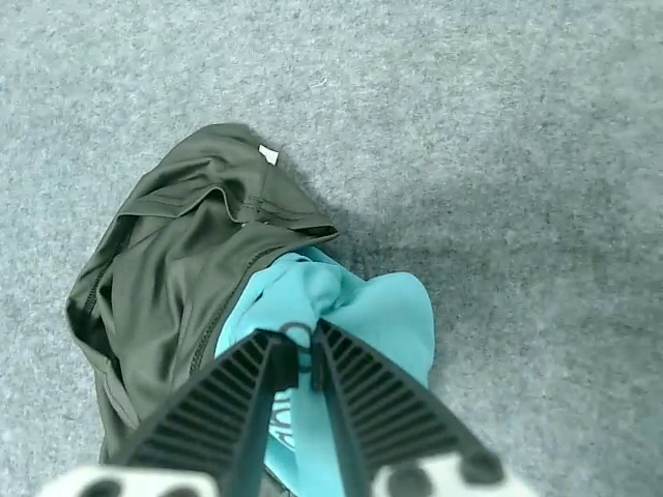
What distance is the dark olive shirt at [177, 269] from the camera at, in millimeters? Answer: 297 mm
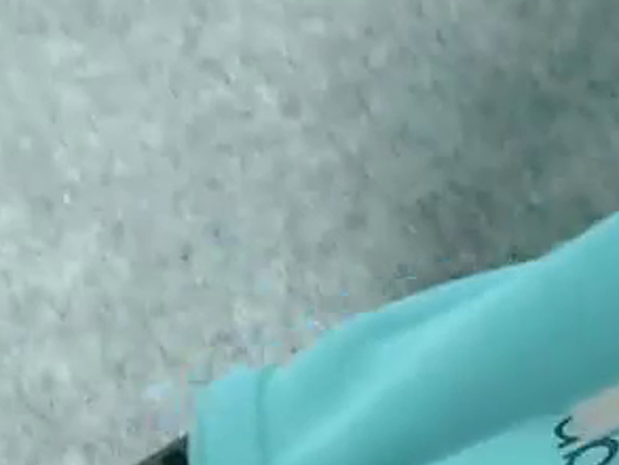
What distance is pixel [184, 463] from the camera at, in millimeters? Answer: 119 mm
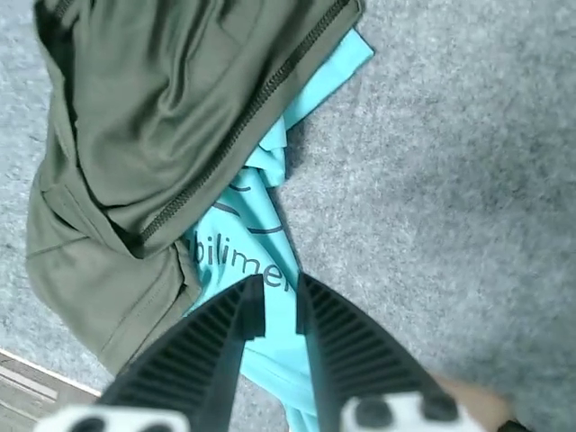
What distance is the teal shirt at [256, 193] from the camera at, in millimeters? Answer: 241 mm
